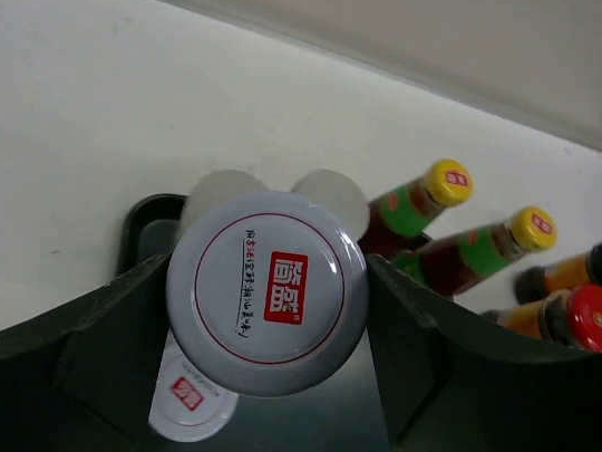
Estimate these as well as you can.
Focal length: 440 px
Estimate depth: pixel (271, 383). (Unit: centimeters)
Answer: I'd estimate 12.1 cm.
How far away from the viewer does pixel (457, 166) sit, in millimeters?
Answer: About 308 mm.
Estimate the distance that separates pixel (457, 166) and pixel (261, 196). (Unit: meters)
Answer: Estimated: 0.219 m.
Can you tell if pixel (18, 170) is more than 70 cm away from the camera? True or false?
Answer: False.
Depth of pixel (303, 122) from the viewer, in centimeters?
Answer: That's 52.1 cm.
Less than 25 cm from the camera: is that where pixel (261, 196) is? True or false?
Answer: True.
